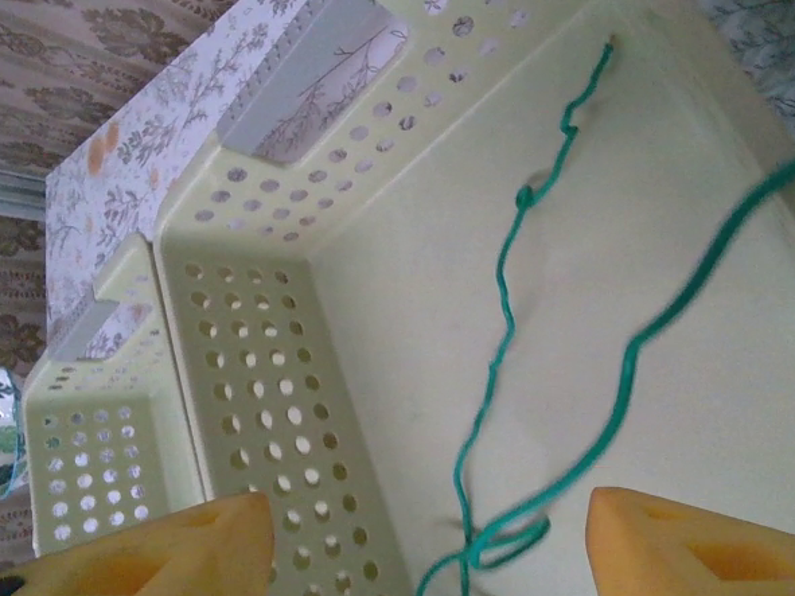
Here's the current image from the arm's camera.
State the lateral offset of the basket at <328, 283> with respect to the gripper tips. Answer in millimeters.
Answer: left 50 mm
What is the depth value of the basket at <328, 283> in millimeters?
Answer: about 280 mm
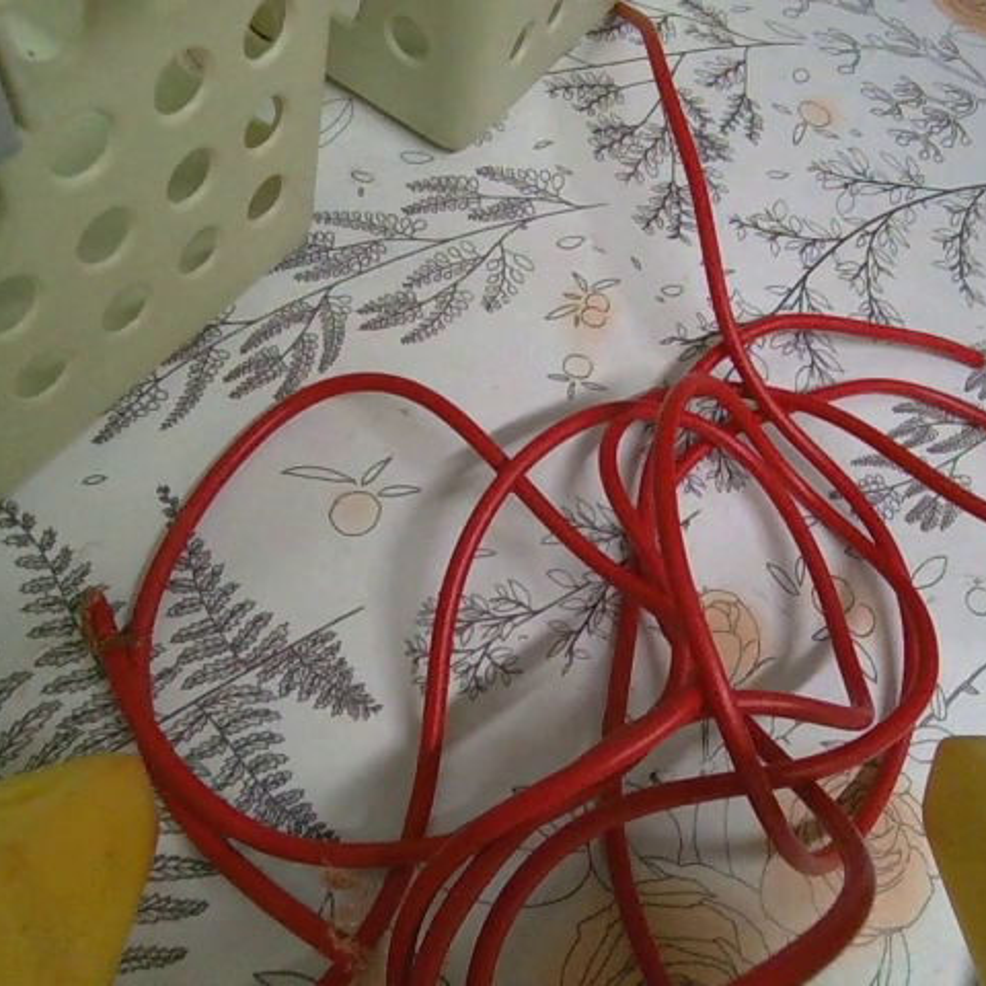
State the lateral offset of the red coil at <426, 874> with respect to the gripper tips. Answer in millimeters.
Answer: left 14 mm
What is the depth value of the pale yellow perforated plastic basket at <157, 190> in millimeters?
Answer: about 102 mm
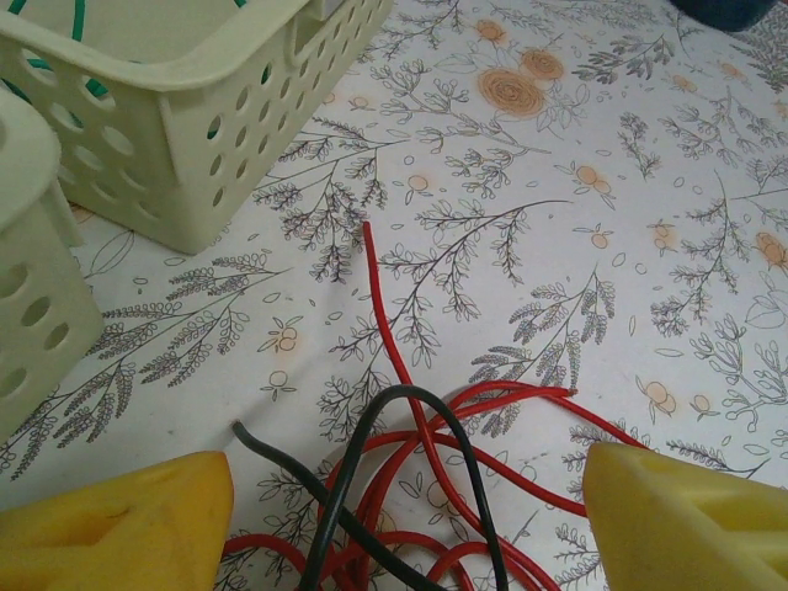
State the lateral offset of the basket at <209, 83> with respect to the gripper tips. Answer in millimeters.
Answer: left 43 mm
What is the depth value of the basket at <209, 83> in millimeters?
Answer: about 104 mm
